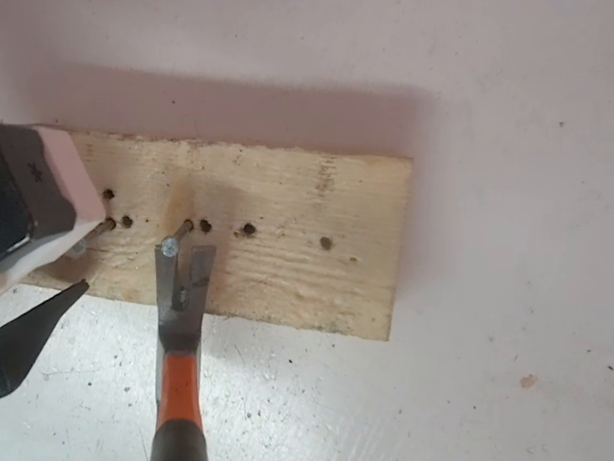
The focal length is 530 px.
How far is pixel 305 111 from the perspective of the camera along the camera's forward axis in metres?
0.28

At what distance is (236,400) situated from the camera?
1.022 ft

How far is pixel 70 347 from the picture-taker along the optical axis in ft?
1.01

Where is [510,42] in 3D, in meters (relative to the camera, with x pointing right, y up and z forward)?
(0.090, 0.082, 0.273)

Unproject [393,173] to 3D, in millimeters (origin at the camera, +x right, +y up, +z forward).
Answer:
(34, 24, 247)

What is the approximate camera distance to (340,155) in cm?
24.6

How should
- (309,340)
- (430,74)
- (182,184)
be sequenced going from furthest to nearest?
(309,340) → (430,74) → (182,184)

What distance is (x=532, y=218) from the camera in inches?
11.36

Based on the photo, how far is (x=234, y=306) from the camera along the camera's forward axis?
25.9cm

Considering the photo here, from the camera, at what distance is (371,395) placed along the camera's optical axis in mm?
308

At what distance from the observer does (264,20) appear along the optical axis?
0.889 feet

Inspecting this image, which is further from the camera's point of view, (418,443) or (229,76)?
(418,443)

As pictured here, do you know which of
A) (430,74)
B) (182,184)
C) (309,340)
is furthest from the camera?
(309,340)

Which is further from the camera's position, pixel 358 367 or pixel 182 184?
pixel 358 367

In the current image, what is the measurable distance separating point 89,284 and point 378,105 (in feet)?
0.54

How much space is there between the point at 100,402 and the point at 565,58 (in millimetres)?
302

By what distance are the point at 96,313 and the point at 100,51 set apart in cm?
14.3

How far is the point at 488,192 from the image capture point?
0.29 m

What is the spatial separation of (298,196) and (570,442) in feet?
0.61

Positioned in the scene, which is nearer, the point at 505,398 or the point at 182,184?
the point at 182,184

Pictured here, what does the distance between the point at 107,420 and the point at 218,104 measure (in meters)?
0.20

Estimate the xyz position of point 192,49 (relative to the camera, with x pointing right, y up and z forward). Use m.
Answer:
(-0.062, 0.089, 0.274)

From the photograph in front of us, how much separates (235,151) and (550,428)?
21.0 cm
